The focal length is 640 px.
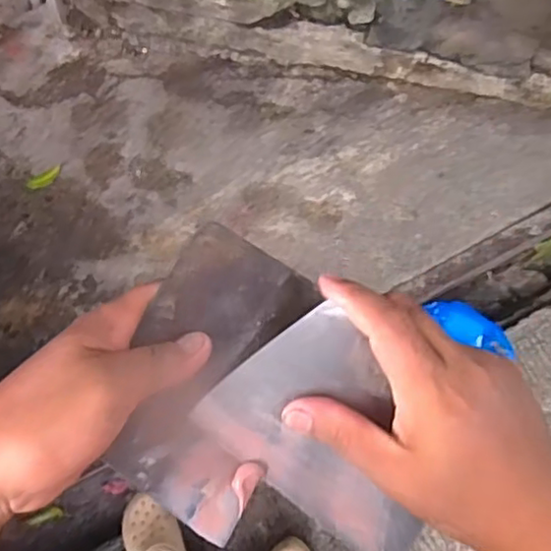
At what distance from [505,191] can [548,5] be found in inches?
19.31

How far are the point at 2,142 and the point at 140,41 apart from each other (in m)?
0.511

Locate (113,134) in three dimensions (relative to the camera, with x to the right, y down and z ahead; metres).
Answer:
(-0.465, -0.406, 1.804)

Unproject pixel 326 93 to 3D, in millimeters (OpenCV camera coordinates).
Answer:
(137, -500, 1769)

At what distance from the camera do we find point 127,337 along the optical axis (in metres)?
0.309

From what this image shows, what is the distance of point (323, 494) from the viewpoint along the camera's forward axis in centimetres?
35.1

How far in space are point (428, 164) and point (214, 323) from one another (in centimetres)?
140.3

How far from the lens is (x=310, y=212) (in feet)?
5.464

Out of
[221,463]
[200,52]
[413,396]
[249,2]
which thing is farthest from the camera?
[200,52]

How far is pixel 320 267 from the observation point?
65.06 inches

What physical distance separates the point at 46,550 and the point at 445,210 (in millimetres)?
1209

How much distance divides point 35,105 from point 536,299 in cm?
145.9

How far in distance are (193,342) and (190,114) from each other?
1.579 meters

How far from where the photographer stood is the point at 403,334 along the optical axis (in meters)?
0.303

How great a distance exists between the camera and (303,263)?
5.449 ft

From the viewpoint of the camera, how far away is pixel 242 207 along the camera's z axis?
66.40 inches

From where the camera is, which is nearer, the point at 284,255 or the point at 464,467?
the point at 464,467

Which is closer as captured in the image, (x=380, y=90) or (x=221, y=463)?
(x=221, y=463)

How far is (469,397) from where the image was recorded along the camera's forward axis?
0.304 meters

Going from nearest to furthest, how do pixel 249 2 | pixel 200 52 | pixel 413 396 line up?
1. pixel 413 396
2. pixel 249 2
3. pixel 200 52

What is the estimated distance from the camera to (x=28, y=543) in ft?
4.625

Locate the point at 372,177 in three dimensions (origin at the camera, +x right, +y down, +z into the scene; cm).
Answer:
(24.4, -25.0, 165.5)

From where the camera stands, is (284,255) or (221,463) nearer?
(221,463)
